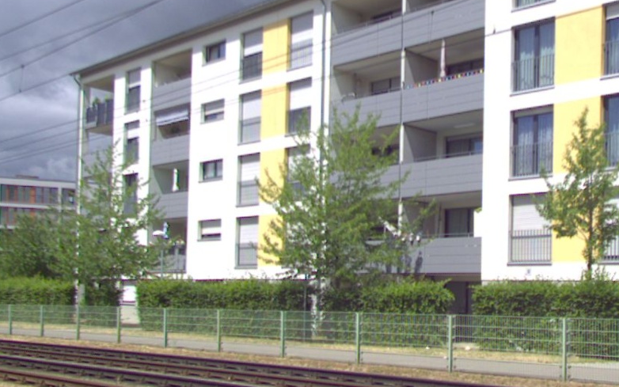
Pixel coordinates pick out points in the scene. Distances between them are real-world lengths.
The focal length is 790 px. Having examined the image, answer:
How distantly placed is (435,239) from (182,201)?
14.6 metres

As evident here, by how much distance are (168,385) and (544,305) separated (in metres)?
10.0

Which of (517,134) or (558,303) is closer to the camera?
(558,303)

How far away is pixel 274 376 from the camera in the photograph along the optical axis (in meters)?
14.2

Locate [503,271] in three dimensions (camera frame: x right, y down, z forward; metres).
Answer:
(6.34, 2.47, 25.28)

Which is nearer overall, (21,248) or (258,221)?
(258,221)

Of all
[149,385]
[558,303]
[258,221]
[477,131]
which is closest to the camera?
[149,385]

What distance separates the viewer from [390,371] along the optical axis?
50.8 ft

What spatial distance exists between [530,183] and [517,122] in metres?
2.25

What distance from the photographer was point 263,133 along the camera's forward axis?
116ft

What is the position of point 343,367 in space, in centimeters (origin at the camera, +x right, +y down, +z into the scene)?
(71, 354, 1631)

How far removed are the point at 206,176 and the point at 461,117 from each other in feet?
49.6

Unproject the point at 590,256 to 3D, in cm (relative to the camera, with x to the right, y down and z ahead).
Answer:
(708, 152, 1927)

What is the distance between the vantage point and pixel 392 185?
25.8m

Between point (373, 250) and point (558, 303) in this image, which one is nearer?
point (558, 303)

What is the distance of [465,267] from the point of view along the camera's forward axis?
2655 cm

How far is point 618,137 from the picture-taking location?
22905 mm

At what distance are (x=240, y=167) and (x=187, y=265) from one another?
565cm

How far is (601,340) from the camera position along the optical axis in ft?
59.1

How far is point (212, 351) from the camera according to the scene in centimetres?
2062

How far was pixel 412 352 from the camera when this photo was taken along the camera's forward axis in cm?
1913

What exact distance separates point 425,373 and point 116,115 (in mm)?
33415

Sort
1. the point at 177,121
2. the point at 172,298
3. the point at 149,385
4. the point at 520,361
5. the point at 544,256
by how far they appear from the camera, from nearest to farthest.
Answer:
the point at 149,385
the point at 520,361
the point at 544,256
the point at 172,298
the point at 177,121
